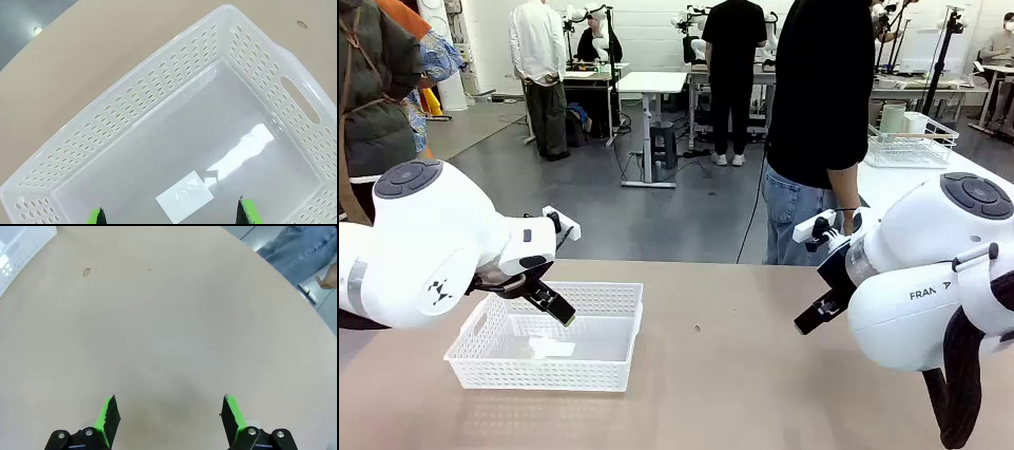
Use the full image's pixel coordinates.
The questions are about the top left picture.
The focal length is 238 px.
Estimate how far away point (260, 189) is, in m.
0.227
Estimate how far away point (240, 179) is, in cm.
23.2
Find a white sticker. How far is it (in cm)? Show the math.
Position in the image: (183, 202)
Endpoints: (164, 212), (203, 184)
Apparent size = sqrt((203 - 164)^2 + (212 - 184)^2) = 48 px
Real size ≈ 5.0 cm
Depth = focal length * real size / apparent size = 238 * 5.0 / 48 = 24.8 cm
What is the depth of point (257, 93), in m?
0.238
